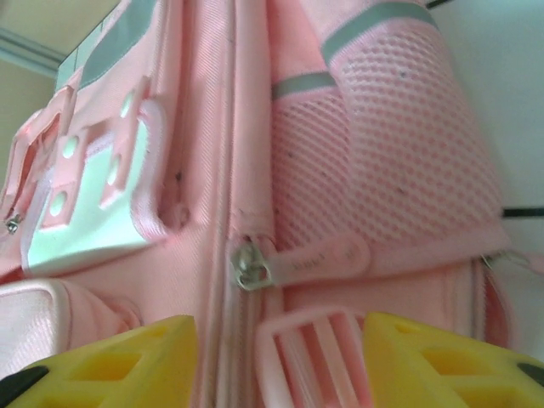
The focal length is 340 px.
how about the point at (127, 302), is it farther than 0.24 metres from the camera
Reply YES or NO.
NO.
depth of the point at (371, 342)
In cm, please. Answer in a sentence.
Looking through the camera, the point at (371, 342) is about 8.5 centimetres away.
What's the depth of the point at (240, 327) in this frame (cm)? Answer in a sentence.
The camera is separated from the point at (240, 327) by 10.2 centimetres.
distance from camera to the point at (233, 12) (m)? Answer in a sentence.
From the viewpoint of this photo, the point at (233, 12) is 0.140 metres away.
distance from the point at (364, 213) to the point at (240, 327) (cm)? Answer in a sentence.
The distance of the point at (364, 213) from the point at (240, 327) is about 5.4 centimetres.
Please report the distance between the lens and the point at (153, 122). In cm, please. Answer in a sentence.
Relative to the camera, the point at (153, 122) sits at a depth of 13.4 centimetres.
